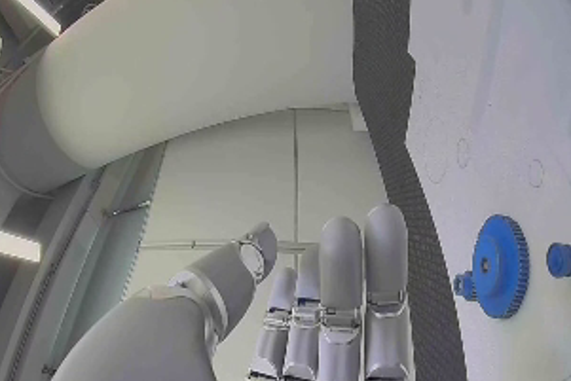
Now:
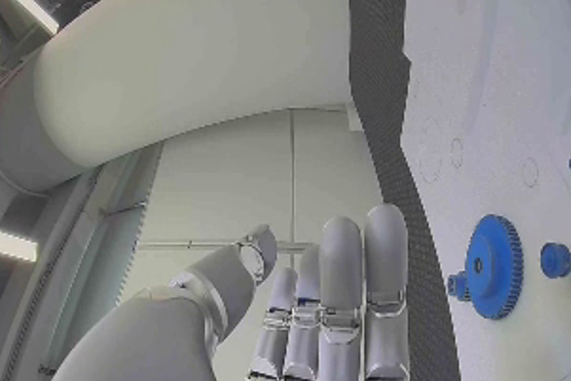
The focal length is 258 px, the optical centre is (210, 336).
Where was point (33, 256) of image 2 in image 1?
[36, 257]
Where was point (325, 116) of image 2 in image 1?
[328, 116]
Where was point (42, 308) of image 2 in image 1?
[46, 308]
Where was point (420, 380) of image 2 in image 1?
[425, 379]
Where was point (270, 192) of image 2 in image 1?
[274, 192]
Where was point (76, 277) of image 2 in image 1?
[80, 278]
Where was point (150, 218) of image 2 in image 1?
[154, 218]
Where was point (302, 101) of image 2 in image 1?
[305, 101]
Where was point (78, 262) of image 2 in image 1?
[82, 263]
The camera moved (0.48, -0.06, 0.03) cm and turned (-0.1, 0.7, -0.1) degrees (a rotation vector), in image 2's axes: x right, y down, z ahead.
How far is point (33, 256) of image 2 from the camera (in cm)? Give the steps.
In image 1: (36, 257)
Lens distortion: too large to triangulate
Estimated depth ≈ 118.6 cm
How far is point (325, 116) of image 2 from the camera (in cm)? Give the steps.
In image 1: (328, 116)
Lens distortion: too large to triangulate
Estimated depth ≈ 129.4 cm
